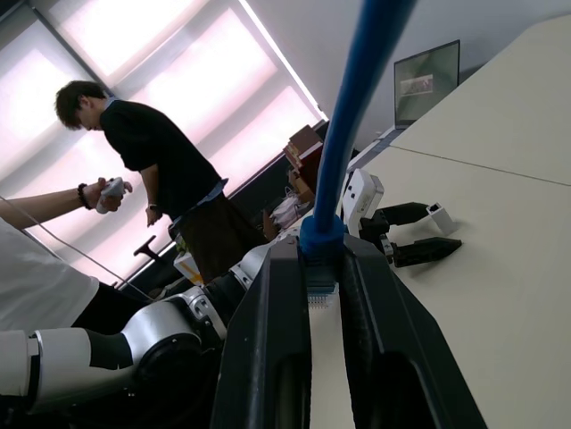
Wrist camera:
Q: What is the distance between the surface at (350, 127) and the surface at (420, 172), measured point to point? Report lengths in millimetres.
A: 528 mm
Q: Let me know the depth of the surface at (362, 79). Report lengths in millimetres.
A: 57 mm
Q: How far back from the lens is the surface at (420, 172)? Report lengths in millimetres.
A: 547 mm
